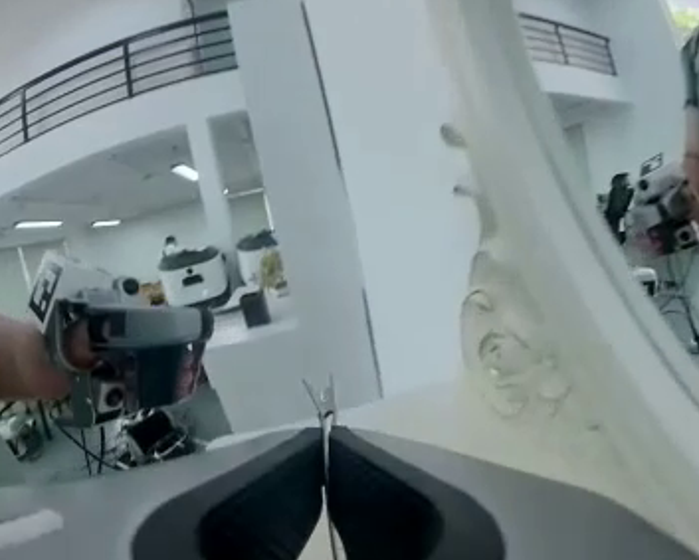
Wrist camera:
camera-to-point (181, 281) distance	2.01 m
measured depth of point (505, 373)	0.27 m
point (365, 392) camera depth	1.09 m
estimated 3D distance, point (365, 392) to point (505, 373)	0.89 m
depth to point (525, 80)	0.19 m
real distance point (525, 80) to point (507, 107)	0.03 m
